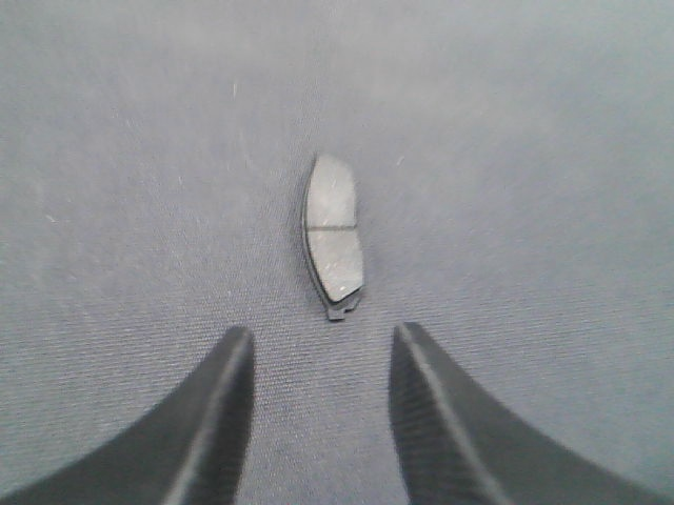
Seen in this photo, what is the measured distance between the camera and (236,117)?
1.229ft

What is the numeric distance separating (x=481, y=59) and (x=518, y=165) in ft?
0.35

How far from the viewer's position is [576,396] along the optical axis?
1.066 feet

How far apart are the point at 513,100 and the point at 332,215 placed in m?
0.20

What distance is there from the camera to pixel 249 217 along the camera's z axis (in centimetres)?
34.1

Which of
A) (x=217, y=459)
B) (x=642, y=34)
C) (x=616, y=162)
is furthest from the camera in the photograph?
(x=642, y=34)

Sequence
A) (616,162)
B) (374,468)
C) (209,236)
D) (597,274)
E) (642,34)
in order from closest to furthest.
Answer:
(374,468), (209,236), (597,274), (616,162), (642,34)

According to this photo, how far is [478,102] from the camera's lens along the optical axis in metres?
0.42

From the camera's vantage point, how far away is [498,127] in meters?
0.41

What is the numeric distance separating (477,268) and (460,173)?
7.6cm

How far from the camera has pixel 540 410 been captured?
31.7cm

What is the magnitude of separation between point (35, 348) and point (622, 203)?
1.342ft

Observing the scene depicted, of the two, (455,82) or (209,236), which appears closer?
(209,236)

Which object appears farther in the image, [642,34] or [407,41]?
[642,34]

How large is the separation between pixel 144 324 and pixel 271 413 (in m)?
0.09

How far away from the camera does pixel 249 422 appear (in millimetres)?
110

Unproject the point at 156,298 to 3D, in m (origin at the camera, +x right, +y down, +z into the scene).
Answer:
(-0.099, 0.040, 0.307)

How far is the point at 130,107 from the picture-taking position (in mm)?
363

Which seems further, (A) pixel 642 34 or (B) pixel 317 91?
(A) pixel 642 34

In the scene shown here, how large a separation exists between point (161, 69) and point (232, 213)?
0.419ft

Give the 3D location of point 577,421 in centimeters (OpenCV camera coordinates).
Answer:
(15.3, 11.6, 31.8)

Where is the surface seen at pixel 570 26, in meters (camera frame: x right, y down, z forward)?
(0.226, -0.188, 0.482)

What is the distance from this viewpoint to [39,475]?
25.6 centimetres
